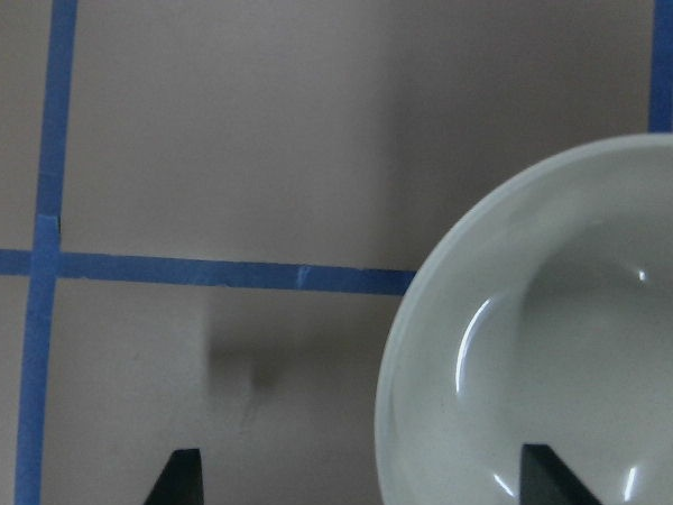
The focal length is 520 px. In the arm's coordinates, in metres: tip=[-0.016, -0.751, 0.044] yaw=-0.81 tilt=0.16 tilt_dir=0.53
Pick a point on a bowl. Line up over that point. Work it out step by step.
Bowl: pixel (532, 333)
Going straight down, the gripper lands at: (346, 424)
Error right in the image ≈ 0.068 m
Error up in the image ≈ 0.034 m
Image right, in the arm's axes = (cos(yaw), sin(yaw)) = (cos(-0.81), sin(-0.81)) = (0.689, -0.724)
Image up, in the arm's axes = (-sin(yaw), cos(yaw)) = (0.724, 0.689)
Move = error right · image right + error up · image up = 0.068 · (0.689, -0.724) + 0.034 · (0.724, 0.689) = (0.071, -0.026) m
Target = tip + move = (-0.016, -0.751) + (0.071, -0.026) = (0.055, -0.777) m
Length of the move = √(0.071² + (-0.026)²) = 0.076 m
Lined up before the move (within 0.02 m)? 0.076 ≥ 0.02, so no
